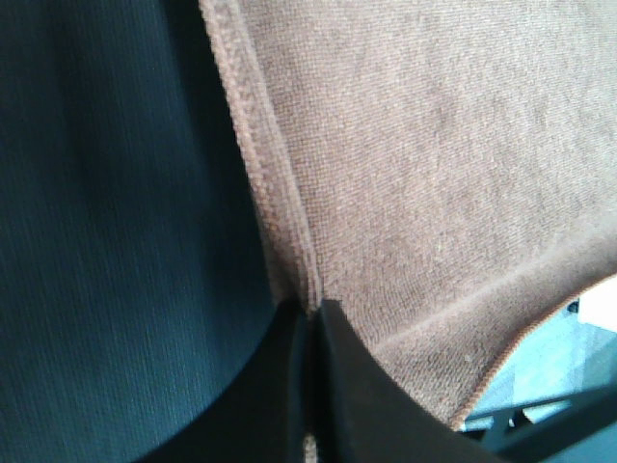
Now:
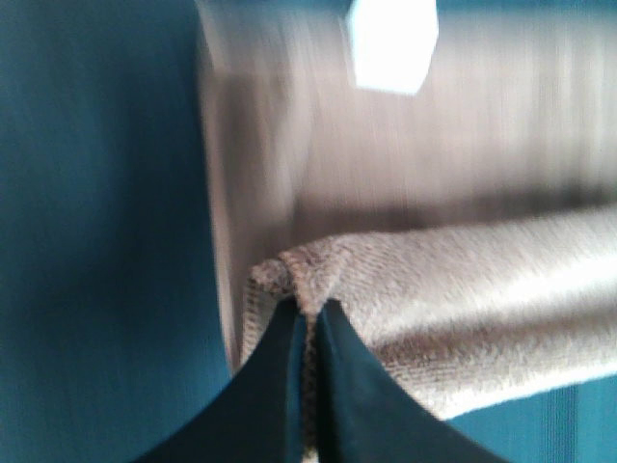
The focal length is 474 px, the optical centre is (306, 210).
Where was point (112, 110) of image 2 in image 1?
out of view
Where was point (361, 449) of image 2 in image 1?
on the gripper
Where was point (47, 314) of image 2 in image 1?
out of view
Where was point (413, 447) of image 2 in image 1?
on the gripper
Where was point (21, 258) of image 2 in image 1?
out of view
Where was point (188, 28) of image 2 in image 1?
out of view
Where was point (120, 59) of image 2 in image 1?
out of view
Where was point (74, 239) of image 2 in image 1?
out of view
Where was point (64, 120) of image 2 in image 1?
out of view
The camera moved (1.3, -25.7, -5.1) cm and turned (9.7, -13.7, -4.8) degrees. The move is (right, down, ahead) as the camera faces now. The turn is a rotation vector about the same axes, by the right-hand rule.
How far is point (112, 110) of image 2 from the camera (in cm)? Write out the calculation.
Match in image 1: out of view, so can't triangulate
Depth ≈ 16.0 cm
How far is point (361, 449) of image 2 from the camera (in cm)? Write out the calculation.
Match in image 1: it moves with the camera, so can't triangulate
Depth ≈ 6.1 cm
